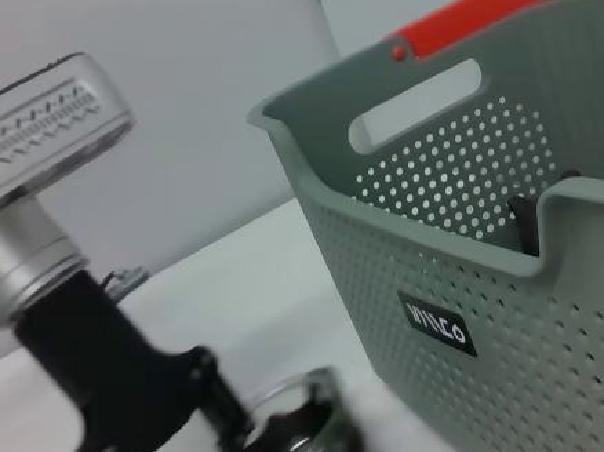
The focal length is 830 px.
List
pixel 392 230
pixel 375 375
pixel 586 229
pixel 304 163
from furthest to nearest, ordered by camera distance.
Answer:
1. pixel 375 375
2. pixel 304 163
3. pixel 392 230
4. pixel 586 229

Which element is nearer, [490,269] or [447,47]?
[490,269]

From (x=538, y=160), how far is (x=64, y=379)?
35.6 centimetres

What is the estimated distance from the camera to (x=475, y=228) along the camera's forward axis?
59.5 cm

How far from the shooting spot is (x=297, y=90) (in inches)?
20.44

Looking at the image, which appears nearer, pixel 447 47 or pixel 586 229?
pixel 586 229

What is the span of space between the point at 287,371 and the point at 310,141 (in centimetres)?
18.5

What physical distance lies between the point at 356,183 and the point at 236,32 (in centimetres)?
38.8

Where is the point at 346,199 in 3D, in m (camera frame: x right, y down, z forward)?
(0.022, -0.013, 0.414)

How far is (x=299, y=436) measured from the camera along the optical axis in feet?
1.611

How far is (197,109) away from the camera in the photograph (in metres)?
0.887

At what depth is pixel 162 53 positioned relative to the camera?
85.6cm

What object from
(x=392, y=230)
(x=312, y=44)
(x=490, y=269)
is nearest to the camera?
(x=490, y=269)

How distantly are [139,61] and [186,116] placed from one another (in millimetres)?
76

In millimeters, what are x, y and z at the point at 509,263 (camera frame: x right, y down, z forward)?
(74, 13, 298)

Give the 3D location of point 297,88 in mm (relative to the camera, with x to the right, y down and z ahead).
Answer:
(-3, -86, 519)

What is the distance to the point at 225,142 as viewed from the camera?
0.909 metres

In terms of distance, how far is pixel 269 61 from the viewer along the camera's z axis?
2.972 ft

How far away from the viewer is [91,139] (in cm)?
43.4

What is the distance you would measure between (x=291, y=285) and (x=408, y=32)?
10.89 inches

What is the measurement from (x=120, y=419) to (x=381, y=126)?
1.832 feet

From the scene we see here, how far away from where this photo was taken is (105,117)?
1.439 ft

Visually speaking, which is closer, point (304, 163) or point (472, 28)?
point (304, 163)
